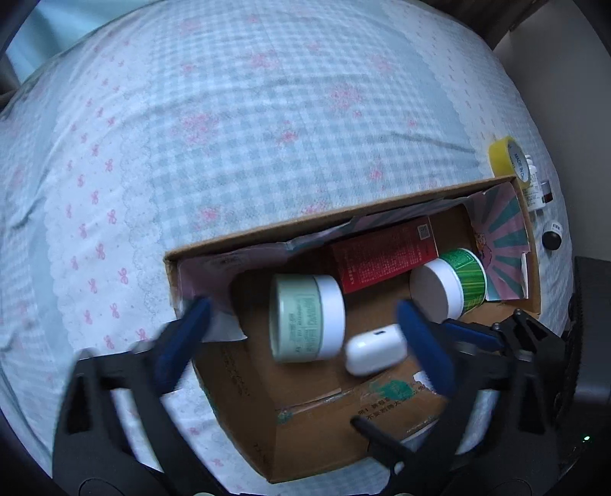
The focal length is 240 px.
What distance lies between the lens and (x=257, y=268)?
0.618 ft

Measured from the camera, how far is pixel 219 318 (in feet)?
0.45

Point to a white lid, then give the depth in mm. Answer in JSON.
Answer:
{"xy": [331, 317], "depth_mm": 138}

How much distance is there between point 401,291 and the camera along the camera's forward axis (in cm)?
21.9

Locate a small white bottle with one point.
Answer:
[535,191]

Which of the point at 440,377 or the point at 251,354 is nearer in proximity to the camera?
the point at 440,377

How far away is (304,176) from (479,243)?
0.23 m

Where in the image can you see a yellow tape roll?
(509, 160)

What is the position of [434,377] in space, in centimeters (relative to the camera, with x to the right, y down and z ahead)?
(4.8, 5.4, 6.7)

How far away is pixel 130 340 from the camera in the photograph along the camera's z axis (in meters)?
0.16

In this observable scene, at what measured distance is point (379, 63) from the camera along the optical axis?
25.6 cm

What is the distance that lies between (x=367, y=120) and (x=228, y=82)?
0.16m

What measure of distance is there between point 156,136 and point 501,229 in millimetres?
386

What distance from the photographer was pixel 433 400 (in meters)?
0.13

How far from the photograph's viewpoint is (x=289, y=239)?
12.5cm

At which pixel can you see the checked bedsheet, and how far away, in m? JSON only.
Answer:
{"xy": [229, 134], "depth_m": 0.205}

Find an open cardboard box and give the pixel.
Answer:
(313,439)

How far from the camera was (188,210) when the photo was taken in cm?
19.0

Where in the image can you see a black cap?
(551, 238)

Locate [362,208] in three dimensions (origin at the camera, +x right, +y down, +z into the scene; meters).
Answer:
(0.029, -0.013, 0.121)

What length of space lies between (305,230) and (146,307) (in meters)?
0.17

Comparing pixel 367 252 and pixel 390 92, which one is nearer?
pixel 367 252

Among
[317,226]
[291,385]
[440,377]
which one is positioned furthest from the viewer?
[291,385]
